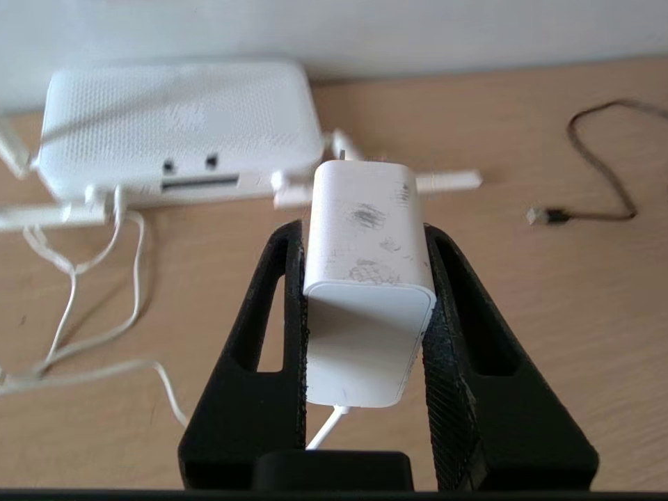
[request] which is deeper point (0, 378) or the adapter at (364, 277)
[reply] point (0, 378)
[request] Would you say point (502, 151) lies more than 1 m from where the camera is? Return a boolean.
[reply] false
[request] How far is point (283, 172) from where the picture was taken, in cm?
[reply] 35.5 cm
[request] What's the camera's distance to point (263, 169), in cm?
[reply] 34.8 cm
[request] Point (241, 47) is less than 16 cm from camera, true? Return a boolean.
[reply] false
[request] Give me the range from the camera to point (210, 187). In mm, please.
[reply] 345 mm
